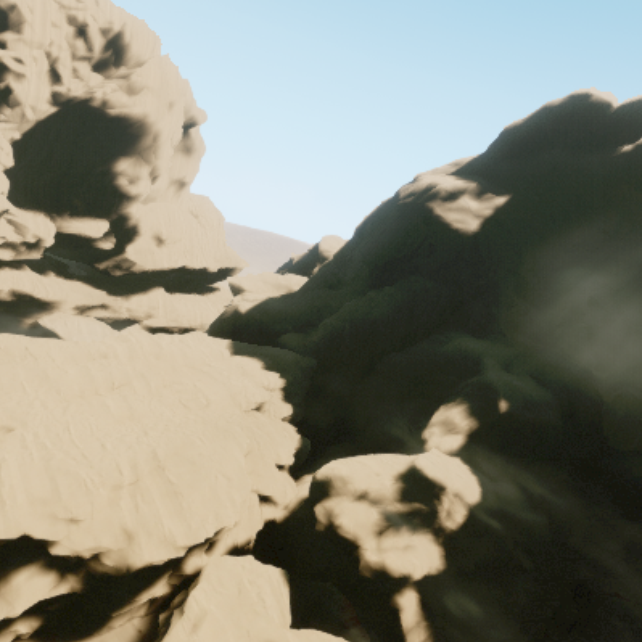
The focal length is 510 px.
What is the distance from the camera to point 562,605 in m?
26.3

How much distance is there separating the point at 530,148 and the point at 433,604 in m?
43.4

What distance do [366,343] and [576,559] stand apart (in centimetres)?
2325

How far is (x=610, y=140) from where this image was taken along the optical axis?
4735 cm

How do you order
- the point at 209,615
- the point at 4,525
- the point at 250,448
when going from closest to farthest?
the point at 209,615 < the point at 4,525 < the point at 250,448

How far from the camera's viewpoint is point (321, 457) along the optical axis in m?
37.4

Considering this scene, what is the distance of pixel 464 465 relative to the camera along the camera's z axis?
2822 cm

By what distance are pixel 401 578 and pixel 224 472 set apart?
11.2m

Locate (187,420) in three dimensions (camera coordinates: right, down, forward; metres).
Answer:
(-8.33, 6.48, 33.13)

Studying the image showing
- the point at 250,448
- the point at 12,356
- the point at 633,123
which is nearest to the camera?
the point at 250,448

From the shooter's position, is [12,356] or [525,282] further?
[525,282]

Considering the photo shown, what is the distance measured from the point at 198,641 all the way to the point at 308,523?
9619 mm

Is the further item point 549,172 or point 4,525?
point 549,172

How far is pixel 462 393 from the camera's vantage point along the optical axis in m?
34.5

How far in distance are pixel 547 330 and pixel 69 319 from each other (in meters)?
67.9

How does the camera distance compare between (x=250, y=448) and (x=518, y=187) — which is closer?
(x=250, y=448)

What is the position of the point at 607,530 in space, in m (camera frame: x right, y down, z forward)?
(17.08, 12.46, 27.87)

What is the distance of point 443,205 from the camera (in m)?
46.0

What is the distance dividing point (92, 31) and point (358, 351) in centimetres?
5629

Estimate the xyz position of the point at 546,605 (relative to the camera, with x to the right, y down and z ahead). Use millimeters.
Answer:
(12206, 15448, 25222)

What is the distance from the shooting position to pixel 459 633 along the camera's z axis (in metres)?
23.2

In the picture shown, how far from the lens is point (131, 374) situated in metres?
37.1

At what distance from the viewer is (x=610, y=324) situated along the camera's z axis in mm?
37063
